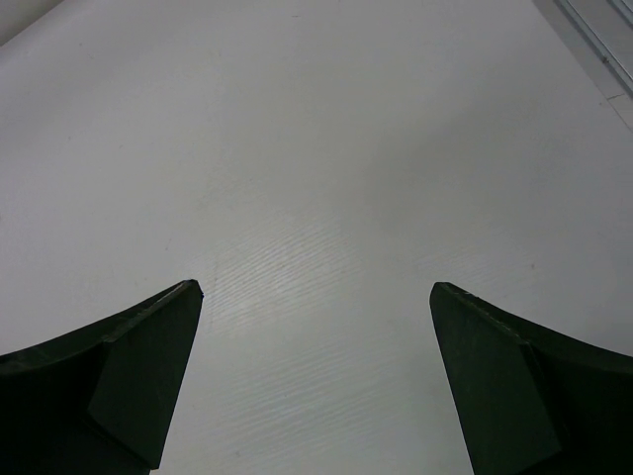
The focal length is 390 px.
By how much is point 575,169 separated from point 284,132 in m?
0.23

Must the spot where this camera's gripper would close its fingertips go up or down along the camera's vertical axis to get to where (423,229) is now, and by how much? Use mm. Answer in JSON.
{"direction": "up", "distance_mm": 26}

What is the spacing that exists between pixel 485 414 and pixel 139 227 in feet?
1.22

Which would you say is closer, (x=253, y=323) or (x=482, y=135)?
(x=482, y=135)

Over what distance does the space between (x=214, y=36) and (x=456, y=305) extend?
407 mm

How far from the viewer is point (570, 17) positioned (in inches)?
11.93

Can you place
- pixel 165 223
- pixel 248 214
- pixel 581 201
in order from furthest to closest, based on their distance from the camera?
pixel 165 223, pixel 248 214, pixel 581 201

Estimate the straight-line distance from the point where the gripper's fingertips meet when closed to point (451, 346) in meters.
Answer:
0.05

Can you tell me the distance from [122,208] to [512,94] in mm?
381

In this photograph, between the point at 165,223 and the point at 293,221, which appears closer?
the point at 293,221

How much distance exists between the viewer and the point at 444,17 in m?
0.33

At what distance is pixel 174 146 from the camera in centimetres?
40.2

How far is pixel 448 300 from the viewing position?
0.13 m

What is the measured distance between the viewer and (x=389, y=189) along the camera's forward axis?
0.32m

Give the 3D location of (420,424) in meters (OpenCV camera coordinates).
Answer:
(0.076, 0.133, 0.273)

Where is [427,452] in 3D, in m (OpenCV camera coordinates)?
(0.080, 0.150, 0.268)

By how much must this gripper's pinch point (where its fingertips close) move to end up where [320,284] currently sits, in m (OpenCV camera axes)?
(0.006, 0.019, 0.170)

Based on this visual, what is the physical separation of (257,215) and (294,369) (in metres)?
0.14

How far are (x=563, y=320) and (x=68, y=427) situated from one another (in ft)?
0.93

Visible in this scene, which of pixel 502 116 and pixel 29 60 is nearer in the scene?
pixel 502 116

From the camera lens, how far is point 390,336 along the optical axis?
0.959 feet

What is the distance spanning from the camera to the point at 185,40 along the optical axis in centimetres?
42.9

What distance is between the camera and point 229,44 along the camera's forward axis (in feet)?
1.33

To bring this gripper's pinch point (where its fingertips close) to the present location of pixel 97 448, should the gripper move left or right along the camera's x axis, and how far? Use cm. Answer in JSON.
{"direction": "left", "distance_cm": 4.6}

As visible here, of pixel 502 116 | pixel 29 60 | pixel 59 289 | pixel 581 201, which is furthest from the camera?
pixel 29 60

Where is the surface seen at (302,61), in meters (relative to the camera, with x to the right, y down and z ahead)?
(-0.010, -0.167, 0.372)

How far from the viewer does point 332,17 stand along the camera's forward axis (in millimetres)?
371
